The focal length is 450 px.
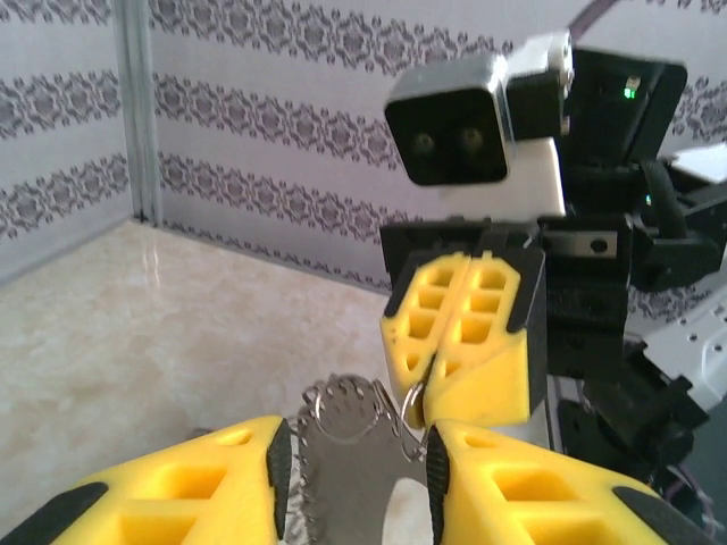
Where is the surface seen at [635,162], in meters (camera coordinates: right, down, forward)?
(0.149, -0.060, 0.235)

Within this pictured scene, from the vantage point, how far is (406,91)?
161mm

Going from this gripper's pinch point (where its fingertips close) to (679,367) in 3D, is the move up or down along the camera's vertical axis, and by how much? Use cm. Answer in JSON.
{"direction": "down", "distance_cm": 4.2}

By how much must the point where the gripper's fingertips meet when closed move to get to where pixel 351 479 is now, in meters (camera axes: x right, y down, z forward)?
(-0.002, 0.031, 0.049)

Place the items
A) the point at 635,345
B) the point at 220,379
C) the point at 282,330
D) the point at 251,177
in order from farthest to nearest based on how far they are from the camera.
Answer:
the point at 251,177 → the point at 282,330 → the point at 220,379 → the point at 635,345

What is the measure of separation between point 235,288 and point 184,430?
0.257m

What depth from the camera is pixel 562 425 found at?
49.1 cm

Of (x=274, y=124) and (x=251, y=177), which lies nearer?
(x=274, y=124)

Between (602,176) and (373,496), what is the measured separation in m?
0.190

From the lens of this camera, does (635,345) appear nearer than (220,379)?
Yes

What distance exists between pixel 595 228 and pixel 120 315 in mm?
560

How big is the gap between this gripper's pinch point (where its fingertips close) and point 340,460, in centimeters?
5.5

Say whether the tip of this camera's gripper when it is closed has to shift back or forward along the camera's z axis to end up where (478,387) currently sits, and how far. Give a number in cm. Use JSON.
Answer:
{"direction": "forward", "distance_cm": 4.1}

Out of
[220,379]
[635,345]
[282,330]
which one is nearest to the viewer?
[635,345]

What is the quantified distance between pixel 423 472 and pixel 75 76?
752mm

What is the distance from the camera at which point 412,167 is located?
0.597 ft

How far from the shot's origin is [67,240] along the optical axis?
0.701 m

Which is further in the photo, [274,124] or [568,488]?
[274,124]

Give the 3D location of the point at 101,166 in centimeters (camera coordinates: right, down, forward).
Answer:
(-42.2, -18.3, 73.6)

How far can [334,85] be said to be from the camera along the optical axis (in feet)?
2.179

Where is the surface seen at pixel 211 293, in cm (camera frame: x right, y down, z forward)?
(-20.6, 2.5, 63.8)

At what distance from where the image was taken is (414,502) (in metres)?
0.407

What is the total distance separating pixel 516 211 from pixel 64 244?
0.726 meters

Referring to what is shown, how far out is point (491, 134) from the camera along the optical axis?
0.158 metres

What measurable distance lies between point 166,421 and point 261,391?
4.00 inches

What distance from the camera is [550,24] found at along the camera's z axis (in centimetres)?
55.7

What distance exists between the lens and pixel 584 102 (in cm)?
21.0
